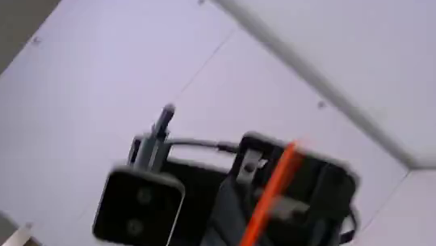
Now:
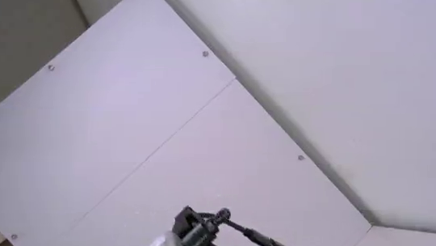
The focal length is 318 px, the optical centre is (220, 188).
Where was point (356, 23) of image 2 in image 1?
out of view
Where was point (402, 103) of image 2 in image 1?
out of view
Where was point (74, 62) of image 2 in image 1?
[60, 32]
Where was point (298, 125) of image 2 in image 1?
[315, 68]
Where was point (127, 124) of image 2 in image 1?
[127, 92]
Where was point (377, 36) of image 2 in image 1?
out of view
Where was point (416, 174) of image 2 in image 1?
out of view
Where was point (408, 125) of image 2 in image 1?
out of view
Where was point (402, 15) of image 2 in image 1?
out of view
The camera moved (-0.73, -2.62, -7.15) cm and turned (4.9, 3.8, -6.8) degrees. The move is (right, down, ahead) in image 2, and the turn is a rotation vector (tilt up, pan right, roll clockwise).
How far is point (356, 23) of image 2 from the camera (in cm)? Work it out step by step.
In image 1: out of view, so can't triangulate
Depth ≈ 51.9 cm
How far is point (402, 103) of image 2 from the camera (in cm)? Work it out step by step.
In image 1: out of view, so can't triangulate
Depth ≈ 55.8 cm
